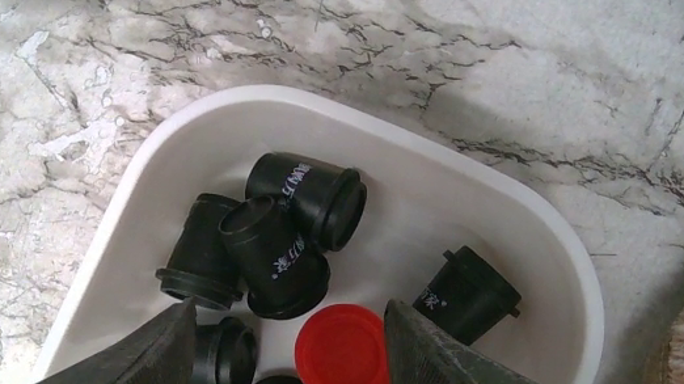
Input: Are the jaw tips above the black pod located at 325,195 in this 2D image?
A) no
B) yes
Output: A
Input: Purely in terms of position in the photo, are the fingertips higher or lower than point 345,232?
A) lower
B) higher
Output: A
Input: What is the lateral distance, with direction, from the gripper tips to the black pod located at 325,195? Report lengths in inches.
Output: Right 0.6 in.
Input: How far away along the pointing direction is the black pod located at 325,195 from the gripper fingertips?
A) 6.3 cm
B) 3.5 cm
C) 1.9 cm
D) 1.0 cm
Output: A
